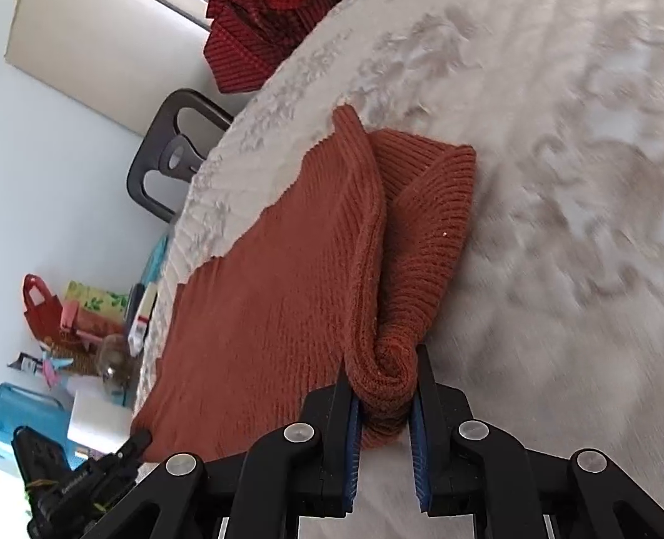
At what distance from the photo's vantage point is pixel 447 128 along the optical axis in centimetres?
18.1

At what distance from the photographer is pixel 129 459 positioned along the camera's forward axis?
29.5 centimetres

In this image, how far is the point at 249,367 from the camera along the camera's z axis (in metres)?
0.189

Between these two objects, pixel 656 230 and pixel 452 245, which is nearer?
pixel 656 230

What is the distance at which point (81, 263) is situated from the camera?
38.89 inches

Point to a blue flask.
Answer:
[9, 410]

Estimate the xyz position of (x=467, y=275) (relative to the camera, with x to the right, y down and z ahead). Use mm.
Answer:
(50, 2, 138)

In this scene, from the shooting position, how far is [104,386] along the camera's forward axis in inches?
25.22

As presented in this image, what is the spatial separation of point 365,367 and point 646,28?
17.7 cm

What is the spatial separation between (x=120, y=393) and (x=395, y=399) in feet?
2.444

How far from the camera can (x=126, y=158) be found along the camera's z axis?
124.0cm

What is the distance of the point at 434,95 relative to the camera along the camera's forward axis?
202 mm

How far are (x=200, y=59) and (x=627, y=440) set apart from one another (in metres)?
1.342

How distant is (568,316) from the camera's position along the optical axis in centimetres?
9.9

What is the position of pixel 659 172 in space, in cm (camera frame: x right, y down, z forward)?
(10.1, -3.1, 8.5)

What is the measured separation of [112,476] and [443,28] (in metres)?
0.463

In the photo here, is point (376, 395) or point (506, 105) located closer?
point (376, 395)

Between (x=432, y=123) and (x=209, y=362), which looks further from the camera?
(x=209, y=362)
